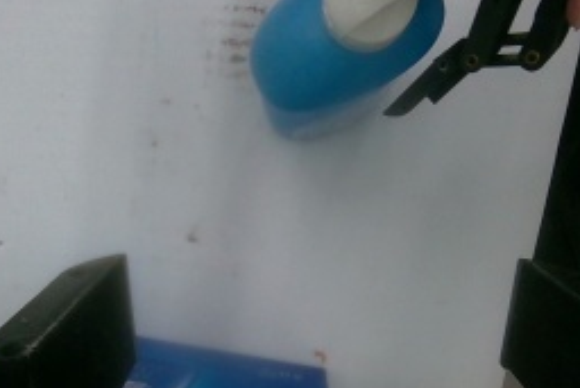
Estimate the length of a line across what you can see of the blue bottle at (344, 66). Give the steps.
Physical size ~ 6.7 cm
Edge pixels: (252, 66), (408, 66)
Apparent size = 408 - 252 = 156 px
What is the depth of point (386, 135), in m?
0.359
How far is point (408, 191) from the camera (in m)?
0.365
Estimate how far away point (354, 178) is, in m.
0.366
